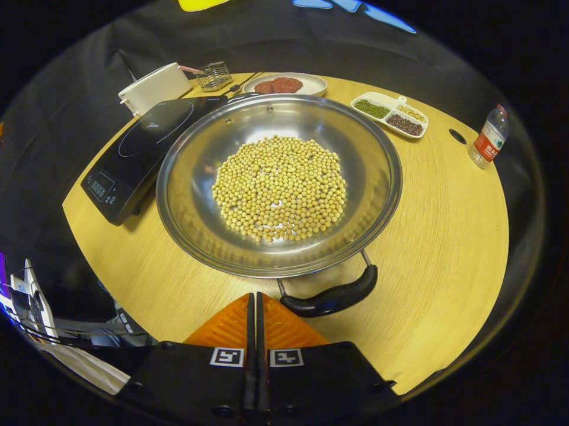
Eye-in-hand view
which nearer the spot at (150, 162) or the spot at (274, 324)	the spot at (274, 324)
the spot at (111, 252) depth	21.9cm
more distant of the spot at (263, 312) / the spot at (179, 94)	the spot at (179, 94)
estimated depth of the spot at (267, 167)	23.9cm
depth of the spot at (382, 311)	16.4cm
Distance (the spot at (263, 312), the spot at (150, 162))	28.5cm
